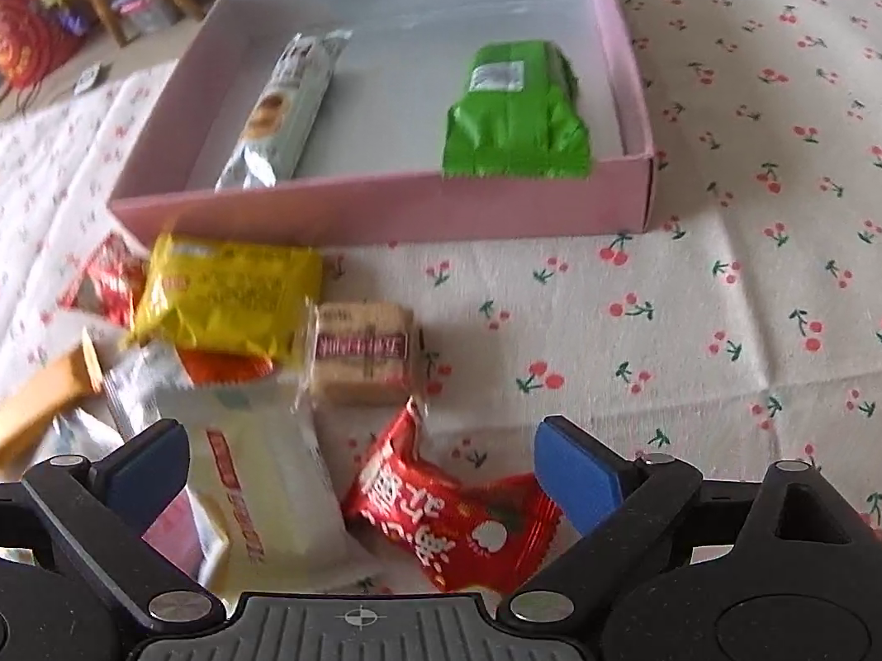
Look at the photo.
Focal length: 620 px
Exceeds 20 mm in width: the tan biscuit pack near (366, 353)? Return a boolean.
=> True
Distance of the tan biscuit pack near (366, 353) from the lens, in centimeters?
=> 22.9 cm.
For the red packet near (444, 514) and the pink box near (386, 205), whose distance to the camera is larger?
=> The pink box.
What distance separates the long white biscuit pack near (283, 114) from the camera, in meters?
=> 0.309 m.
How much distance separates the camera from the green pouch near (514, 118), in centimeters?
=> 22.3 cm.
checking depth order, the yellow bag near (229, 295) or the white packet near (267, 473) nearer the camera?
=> The white packet.
